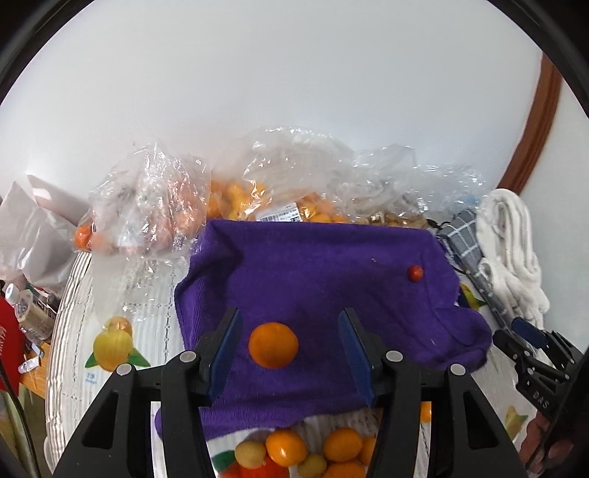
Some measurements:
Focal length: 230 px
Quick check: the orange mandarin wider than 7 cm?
no
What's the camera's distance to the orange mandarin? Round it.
17 cm, roughly.
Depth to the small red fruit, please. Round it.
I'd estimate 27 cm.
